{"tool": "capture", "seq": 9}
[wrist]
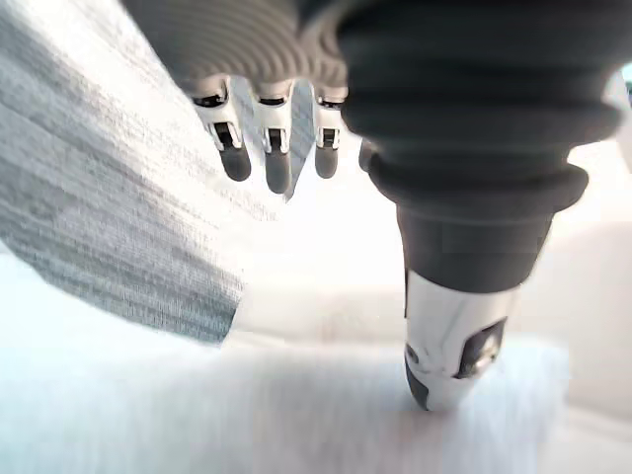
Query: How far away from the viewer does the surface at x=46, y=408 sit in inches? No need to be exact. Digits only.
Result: 4
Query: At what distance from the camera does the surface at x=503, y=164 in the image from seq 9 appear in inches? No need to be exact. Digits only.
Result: 2
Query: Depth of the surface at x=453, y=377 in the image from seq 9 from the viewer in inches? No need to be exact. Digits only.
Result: 3
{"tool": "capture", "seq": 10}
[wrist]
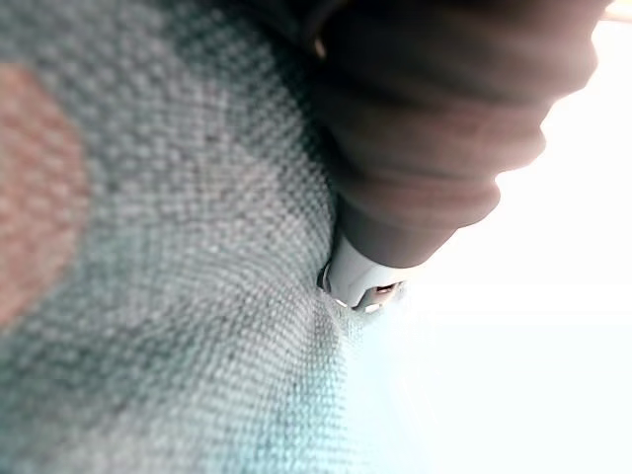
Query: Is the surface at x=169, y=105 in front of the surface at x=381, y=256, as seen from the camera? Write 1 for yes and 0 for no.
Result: 1
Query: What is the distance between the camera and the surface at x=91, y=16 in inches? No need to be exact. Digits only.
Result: 2
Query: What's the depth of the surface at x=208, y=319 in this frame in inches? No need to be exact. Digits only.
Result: 3
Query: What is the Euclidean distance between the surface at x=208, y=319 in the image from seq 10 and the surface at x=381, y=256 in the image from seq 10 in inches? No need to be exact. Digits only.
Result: 2
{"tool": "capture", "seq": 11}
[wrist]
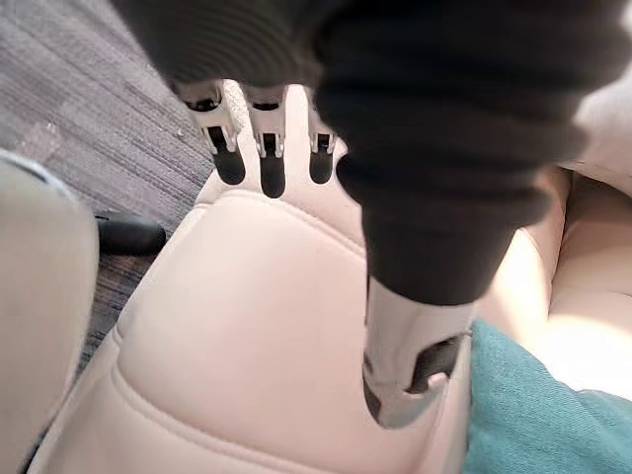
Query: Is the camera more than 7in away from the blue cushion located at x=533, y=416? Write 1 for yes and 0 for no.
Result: 1
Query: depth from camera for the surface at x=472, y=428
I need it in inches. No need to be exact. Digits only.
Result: 13
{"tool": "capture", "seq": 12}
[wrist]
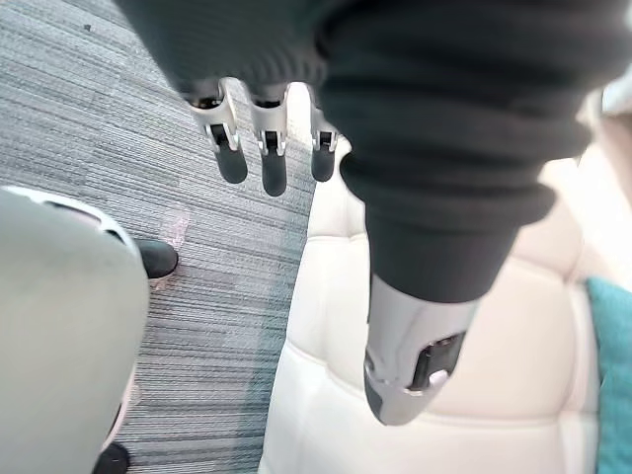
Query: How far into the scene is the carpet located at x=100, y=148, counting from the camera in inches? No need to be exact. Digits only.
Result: 20
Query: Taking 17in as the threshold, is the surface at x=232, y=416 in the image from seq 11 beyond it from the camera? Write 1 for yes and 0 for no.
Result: 0
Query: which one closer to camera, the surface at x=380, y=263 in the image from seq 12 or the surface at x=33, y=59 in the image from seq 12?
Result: surface at x=380, y=263 in the image from seq 12
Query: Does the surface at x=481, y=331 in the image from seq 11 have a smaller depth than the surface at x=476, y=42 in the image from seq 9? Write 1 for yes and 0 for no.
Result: 0
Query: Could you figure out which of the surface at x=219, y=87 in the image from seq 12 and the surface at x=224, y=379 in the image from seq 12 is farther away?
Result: surface at x=224, y=379 in the image from seq 12
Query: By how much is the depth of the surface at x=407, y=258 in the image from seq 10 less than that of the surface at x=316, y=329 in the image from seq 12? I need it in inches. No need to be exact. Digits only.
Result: 16
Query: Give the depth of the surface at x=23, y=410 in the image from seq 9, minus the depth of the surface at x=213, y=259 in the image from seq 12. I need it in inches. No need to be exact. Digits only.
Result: -19
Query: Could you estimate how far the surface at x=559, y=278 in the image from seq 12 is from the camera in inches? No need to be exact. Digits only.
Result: 14
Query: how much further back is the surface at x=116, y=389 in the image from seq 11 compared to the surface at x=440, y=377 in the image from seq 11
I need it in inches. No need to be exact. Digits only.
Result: 6
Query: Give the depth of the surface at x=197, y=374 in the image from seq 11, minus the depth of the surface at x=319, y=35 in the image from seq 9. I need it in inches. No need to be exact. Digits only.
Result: 6
